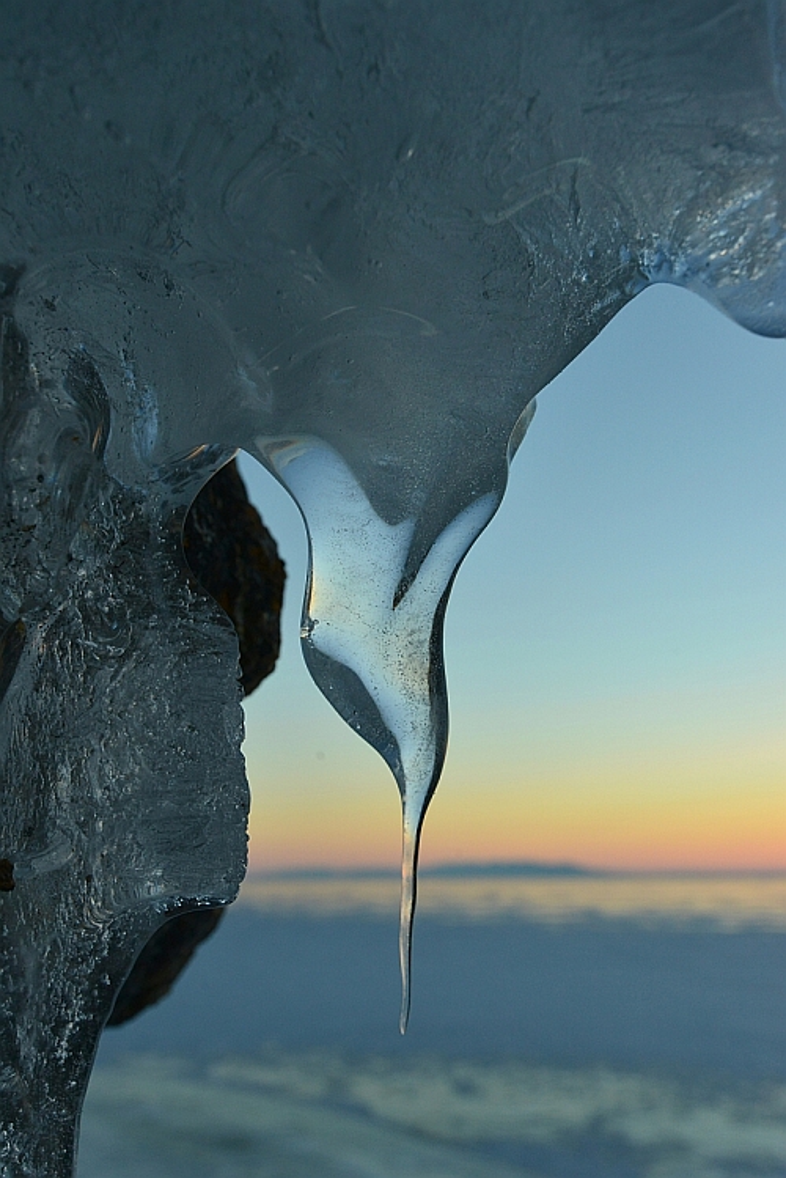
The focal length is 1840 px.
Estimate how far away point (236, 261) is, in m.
0.572
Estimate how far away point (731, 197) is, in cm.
56.0
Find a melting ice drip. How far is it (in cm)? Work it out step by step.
Location: (379, 629)
Opposite edges: (332, 450), (403, 1030)
Span in the image = √((403 − 332)² + (1030 − 450)²) = 584 px
True span ≈ 19.0 cm
Distance = focal length × true span ÷ span in the image = 1840 × 19.0 ÷ 584 = 59.9 cm
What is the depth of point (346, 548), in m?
0.598
